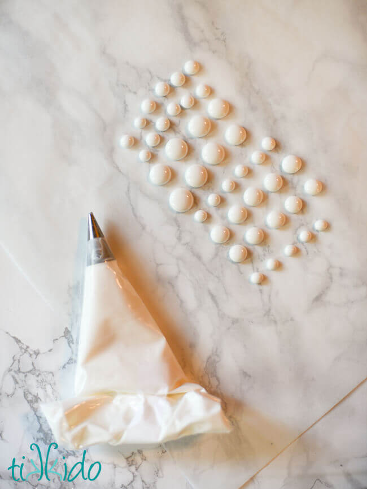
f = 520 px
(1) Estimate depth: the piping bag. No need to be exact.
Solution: 13 inches
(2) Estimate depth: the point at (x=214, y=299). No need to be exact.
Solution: 14 inches
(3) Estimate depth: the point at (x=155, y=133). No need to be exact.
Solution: 14 inches
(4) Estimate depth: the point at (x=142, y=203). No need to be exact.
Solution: 14 inches
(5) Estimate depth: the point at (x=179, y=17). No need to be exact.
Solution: 14 inches
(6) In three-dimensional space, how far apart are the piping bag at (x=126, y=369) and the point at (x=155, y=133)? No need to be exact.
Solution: 6 inches
